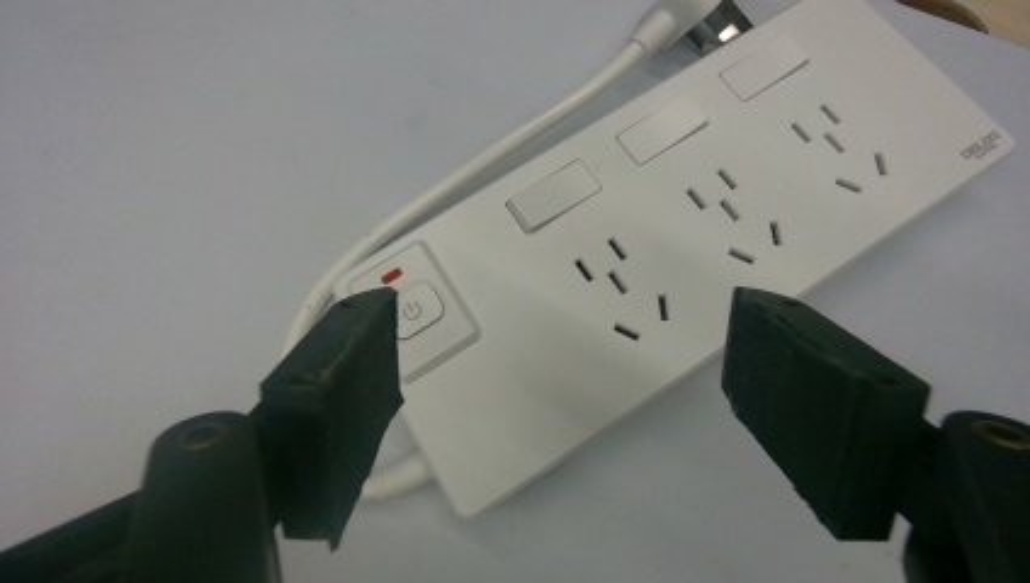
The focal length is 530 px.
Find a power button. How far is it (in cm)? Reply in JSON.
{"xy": [419, 307], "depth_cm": 16.2}
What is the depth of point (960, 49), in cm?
20.5
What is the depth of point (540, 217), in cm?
16.9
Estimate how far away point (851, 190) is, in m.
0.167
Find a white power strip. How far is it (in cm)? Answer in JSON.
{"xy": [793, 149], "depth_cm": 17.2}
